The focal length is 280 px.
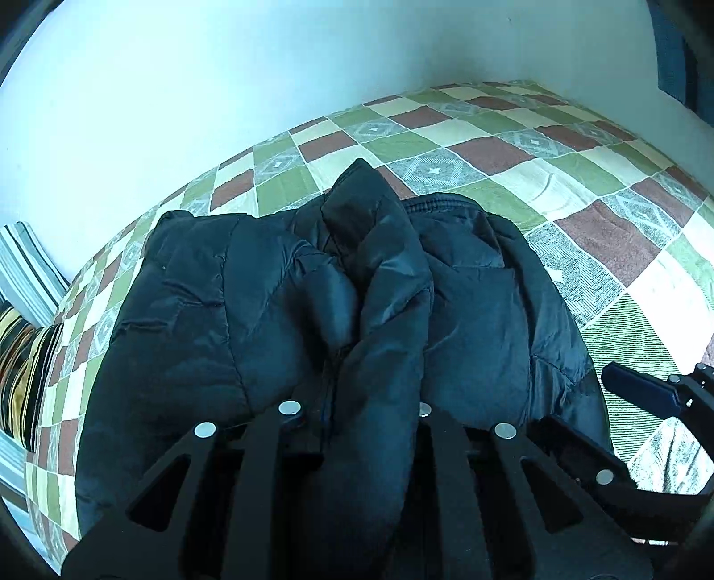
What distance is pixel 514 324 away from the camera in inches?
4.68

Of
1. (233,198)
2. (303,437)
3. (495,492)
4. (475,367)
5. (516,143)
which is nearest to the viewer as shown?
(495,492)

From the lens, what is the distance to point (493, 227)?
171mm

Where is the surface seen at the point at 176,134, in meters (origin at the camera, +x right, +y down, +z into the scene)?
(-0.488, -0.418, 0.530)

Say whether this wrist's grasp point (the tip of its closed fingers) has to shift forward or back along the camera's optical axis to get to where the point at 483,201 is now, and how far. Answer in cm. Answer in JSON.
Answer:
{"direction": "forward", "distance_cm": 13.7}

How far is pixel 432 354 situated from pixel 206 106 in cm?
77.0

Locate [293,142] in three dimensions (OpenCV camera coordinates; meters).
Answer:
(-0.135, -0.313, 0.517)

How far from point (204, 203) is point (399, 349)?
20.72 inches

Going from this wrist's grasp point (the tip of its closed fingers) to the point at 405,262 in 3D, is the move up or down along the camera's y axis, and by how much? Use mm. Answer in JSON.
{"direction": "up", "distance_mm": 45}

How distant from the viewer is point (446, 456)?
57 millimetres

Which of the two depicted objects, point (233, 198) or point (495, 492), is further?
point (233, 198)

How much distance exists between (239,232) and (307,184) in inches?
10.53

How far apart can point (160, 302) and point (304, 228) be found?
9.7 cm

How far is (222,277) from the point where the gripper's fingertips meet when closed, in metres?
0.081

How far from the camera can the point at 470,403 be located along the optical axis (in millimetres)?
99

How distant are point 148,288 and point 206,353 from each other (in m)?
0.063

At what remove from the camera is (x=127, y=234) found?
568mm

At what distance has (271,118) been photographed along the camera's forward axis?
58.6cm

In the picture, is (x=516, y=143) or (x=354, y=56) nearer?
(x=516, y=143)

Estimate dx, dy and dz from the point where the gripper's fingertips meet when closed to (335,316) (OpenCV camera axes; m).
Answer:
(-0.008, -0.023, -0.022)

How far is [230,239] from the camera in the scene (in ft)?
0.467

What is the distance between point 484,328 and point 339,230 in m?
0.092

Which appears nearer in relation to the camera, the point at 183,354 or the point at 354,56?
the point at 183,354

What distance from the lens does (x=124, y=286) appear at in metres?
0.386

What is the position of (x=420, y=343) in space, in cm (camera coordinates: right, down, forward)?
(2.2, 1.9, 9.2)

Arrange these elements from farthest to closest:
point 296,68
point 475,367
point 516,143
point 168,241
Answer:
point 296,68 > point 516,143 > point 168,241 > point 475,367

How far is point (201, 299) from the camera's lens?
0.127m
